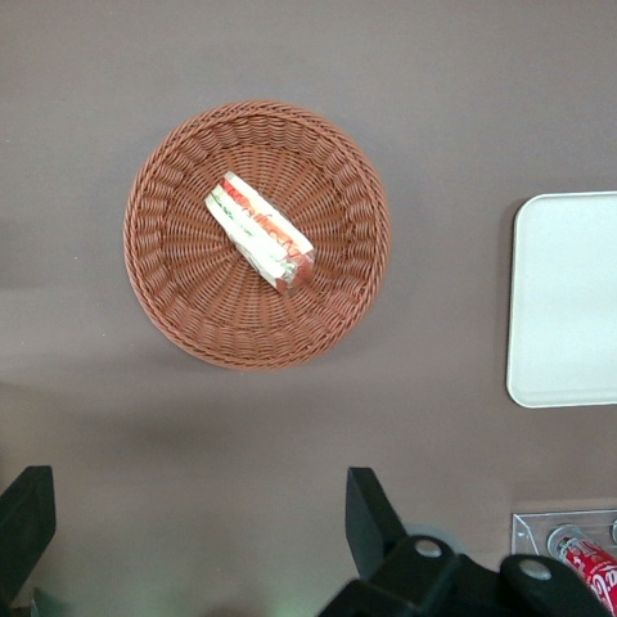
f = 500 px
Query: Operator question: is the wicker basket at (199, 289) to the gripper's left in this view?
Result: Yes
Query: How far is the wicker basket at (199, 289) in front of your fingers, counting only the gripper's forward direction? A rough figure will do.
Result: 45 centimetres
